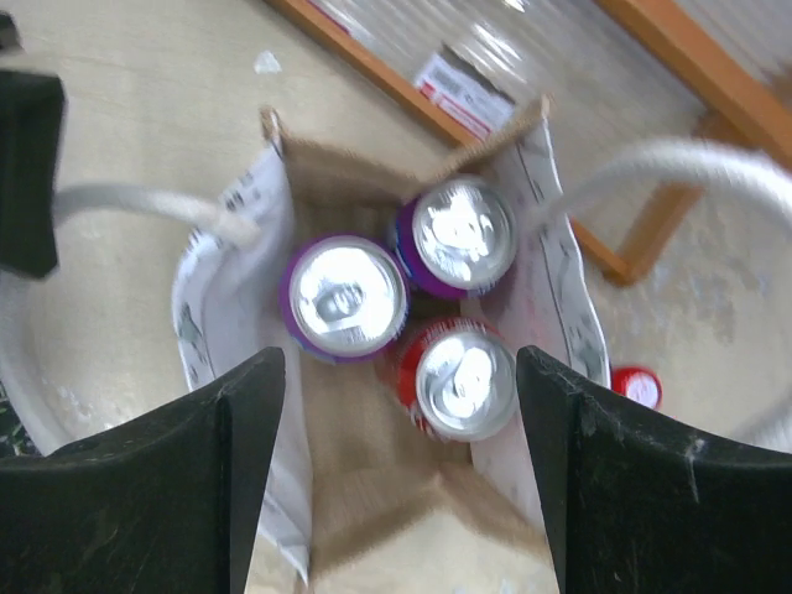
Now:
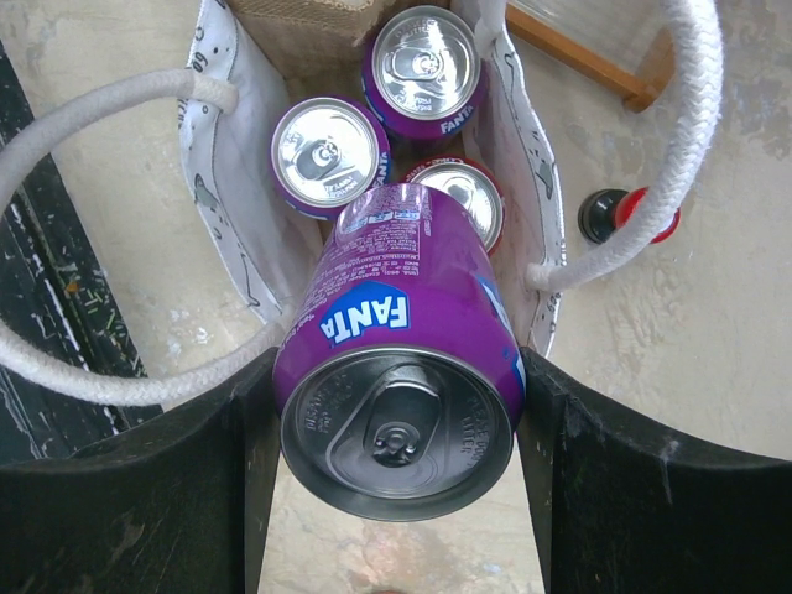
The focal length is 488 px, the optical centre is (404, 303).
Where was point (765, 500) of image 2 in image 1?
on the gripper
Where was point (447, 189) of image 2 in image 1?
[466, 357]
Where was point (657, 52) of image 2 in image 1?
[638, 239]
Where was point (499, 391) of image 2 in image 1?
moved
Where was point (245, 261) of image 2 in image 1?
hidden
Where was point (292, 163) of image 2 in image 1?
[312, 303]
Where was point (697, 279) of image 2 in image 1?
hidden
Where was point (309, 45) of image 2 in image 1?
[349, 188]
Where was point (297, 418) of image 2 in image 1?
moved
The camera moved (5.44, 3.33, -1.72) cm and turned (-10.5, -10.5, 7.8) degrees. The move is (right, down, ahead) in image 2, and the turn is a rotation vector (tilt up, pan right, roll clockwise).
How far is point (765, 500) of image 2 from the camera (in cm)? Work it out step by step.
Same point in image 1: it moves with the camera, so can't triangulate
Depth by eye: about 4.7 cm
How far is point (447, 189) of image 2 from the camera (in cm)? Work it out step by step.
Same point in image 1: (466, 357)
Lens distortion: small
With the camera's turn undone = (466, 357) rotated by (10.5, 10.5, -7.8) degrees = (561, 252)
Disparity in x = 561 - 447 = 114 px
Pixels from centre = 561 - 404 = 157 px
Depth = (focal length * move right - pixels from centre * move ahead) / disparity = (488 * 5.44 - 157 * (-1.72)) / 114 = (2654.72 - (-270.04)) / 114 = 2924.76 / 114 = 25.7 cm
